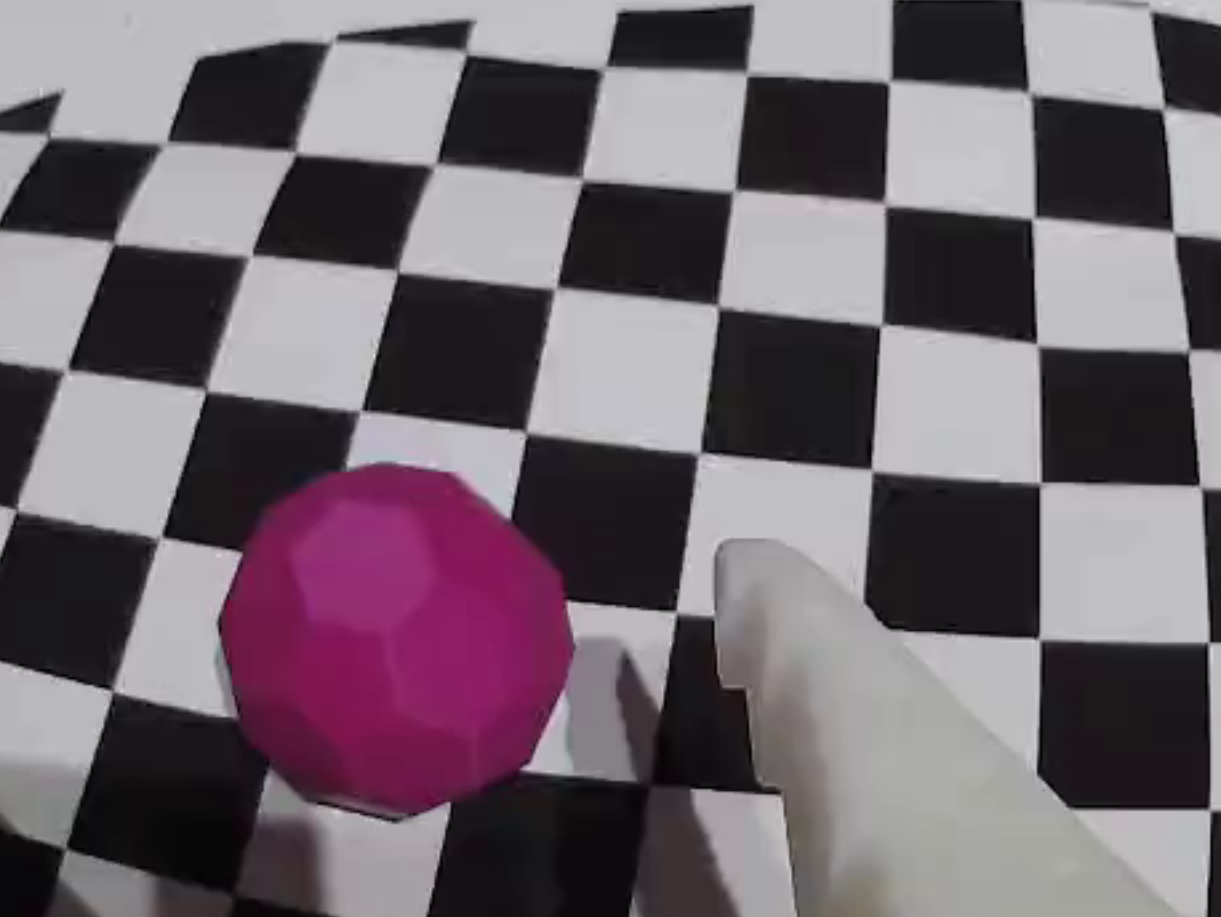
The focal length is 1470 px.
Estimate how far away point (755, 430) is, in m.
0.167
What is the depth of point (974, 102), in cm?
19.4
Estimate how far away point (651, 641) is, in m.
0.153
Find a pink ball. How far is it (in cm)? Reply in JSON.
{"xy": [395, 630], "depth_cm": 12.3}
